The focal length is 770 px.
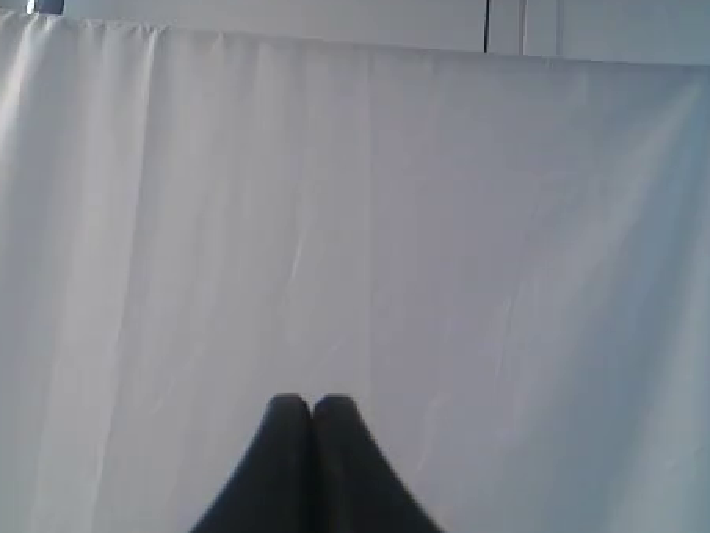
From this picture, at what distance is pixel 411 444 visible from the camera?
51.0 centimetres

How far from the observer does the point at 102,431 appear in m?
0.512

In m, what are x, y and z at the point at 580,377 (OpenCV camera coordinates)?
(0.150, 0.074, 0.534)

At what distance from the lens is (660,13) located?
701 millimetres

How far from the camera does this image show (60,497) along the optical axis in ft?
1.641

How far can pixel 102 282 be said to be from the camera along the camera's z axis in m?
0.541

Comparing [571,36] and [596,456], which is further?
[571,36]

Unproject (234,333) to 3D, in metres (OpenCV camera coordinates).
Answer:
(-0.084, 0.046, 0.530)

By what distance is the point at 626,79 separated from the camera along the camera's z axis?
606mm

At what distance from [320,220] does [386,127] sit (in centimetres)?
8.9

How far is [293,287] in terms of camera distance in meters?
0.540

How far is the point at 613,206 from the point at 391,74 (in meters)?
0.191

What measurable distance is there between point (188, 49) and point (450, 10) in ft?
0.828

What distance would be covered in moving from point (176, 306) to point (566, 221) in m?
0.285

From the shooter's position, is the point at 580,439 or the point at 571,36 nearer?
the point at 580,439

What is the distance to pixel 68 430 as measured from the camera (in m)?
0.513

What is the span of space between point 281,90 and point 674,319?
32.6cm

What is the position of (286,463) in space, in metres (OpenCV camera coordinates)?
(-0.008, 0.024, 0.093)

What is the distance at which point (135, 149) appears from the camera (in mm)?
566

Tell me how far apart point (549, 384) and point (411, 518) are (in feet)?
1.533

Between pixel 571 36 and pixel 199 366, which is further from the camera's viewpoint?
pixel 571 36
